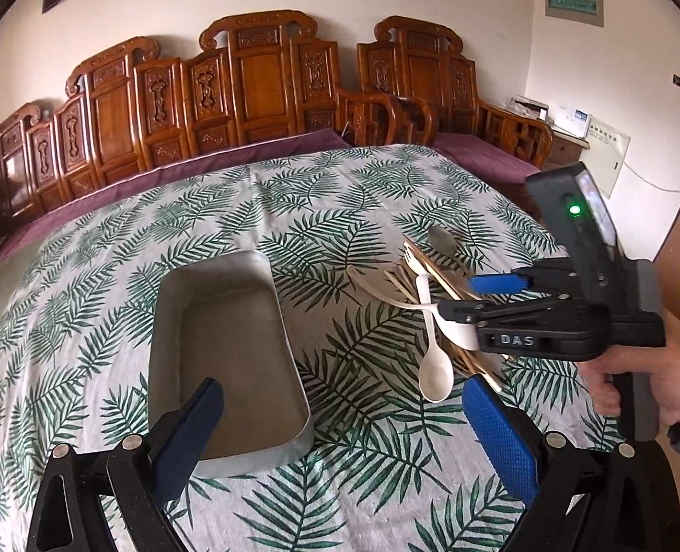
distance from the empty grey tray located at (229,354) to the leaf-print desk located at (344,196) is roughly 35.1 cm
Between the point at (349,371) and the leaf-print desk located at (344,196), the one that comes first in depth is the point at (349,371).
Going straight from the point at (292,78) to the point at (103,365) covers 129.1 cm.
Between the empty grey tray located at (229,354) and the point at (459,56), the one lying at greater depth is the point at (459,56).
